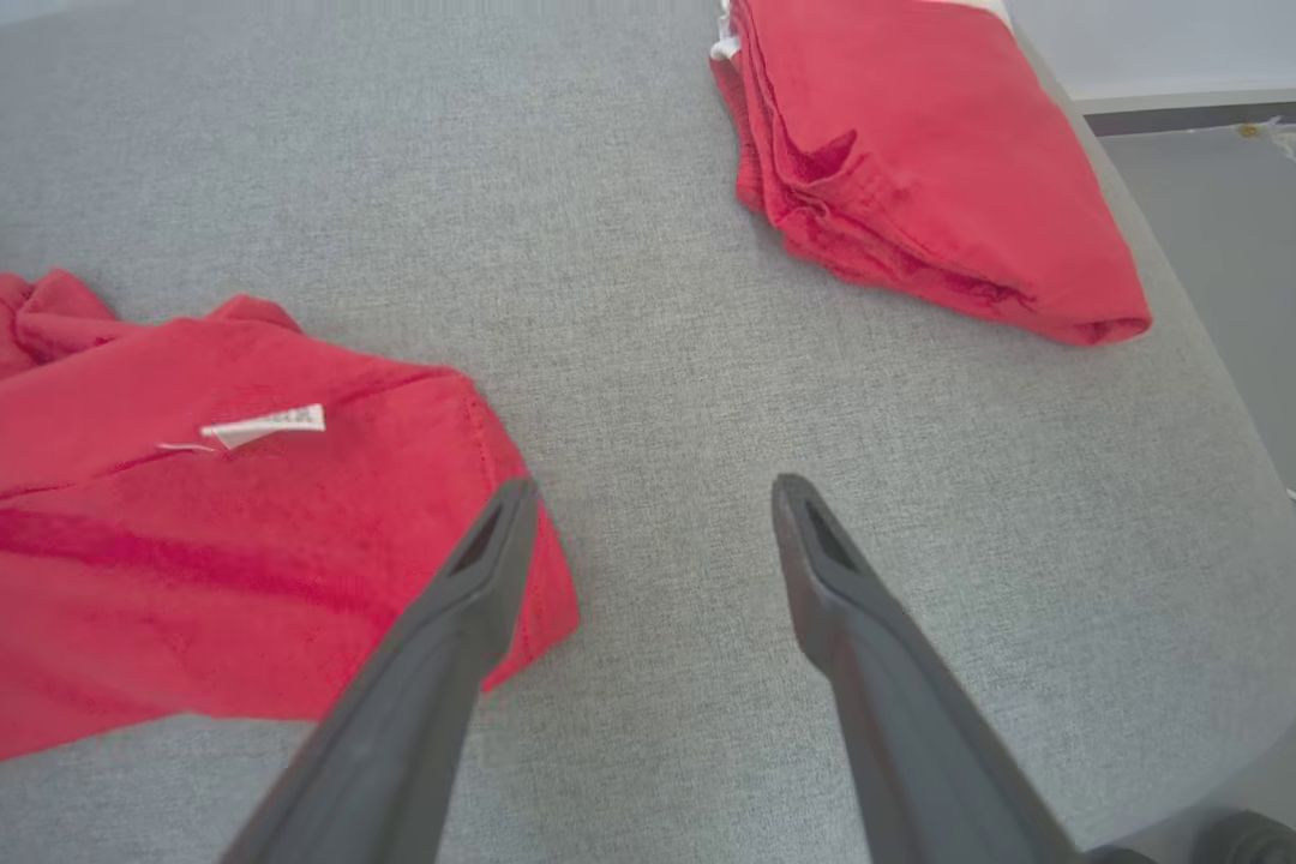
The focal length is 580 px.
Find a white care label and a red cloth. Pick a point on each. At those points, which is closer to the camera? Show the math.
White care label: pixel (301, 418), depth: about 15.9 cm
Red cloth: pixel (919, 181), depth: about 20.5 cm
Comparison: 15.9 < 20.5
Closer to the camera: white care label
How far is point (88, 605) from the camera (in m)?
0.159
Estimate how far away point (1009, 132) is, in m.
0.243
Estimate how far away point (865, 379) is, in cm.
22.3
